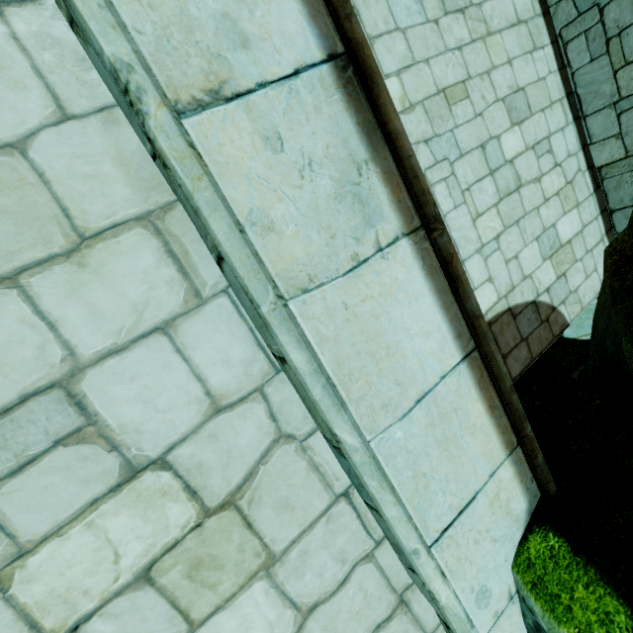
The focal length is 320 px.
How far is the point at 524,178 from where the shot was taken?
3.86 metres

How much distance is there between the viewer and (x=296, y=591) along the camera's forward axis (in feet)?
4.26

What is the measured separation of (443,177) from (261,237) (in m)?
3.16

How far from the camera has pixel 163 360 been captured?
108 cm

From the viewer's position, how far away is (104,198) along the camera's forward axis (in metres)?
1.00

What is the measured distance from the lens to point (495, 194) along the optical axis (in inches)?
145

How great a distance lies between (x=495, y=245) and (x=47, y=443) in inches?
164

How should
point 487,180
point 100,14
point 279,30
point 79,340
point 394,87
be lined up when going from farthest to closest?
point 487,180 → point 394,87 → point 79,340 → point 279,30 → point 100,14

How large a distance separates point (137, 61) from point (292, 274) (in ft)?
1.97

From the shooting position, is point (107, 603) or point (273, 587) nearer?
point (107, 603)

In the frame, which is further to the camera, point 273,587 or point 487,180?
point 487,180

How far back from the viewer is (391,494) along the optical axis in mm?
1023

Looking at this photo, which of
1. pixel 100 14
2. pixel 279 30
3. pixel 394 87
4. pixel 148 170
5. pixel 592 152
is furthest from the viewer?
pixel 592 152

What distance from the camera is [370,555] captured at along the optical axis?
4.73ft

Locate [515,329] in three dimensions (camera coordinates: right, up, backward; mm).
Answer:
(2433, -163, -3863)

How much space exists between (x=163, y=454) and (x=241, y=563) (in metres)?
0.53

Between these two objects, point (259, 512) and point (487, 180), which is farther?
point (487, 180)

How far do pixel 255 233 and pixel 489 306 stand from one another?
3.56 m

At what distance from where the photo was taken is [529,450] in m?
1.31

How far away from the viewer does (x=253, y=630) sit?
4.04 feet

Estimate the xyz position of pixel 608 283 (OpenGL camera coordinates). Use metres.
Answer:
(1.45, 0.16, -1.57)

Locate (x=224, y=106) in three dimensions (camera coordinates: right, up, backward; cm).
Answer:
(-24, 55, -83)

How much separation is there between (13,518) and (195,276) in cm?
89
